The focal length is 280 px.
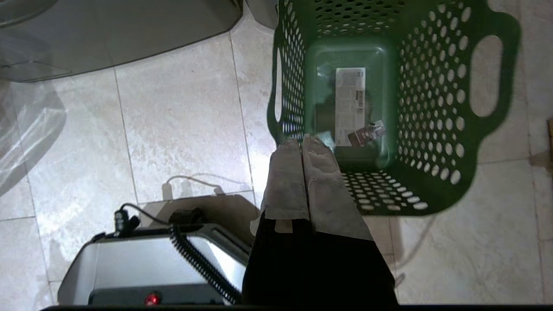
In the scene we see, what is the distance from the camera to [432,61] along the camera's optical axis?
0.490 metres

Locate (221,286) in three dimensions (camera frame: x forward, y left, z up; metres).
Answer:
(0.479, 0.093, -0.221)

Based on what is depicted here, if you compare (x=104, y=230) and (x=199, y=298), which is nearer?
(x=199, y=298)

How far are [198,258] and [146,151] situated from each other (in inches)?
15.68

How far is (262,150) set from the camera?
711 mm

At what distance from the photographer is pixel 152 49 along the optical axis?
66.6 centimetres

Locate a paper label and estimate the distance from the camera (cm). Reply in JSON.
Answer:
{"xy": [350, 104], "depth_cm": 67.2}

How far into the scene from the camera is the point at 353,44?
65.2 centimetres

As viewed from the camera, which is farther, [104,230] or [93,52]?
[104,230]

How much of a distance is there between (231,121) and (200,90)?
0.115 m

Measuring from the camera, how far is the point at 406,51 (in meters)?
0.579

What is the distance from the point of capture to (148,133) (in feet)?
2.474

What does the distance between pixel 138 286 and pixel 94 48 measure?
0.473m

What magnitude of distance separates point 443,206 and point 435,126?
5.97 inches

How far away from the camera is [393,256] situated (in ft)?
2.278

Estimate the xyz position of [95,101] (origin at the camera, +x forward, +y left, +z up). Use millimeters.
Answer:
(769, 493, 148)

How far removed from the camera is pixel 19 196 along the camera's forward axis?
32.42 inches
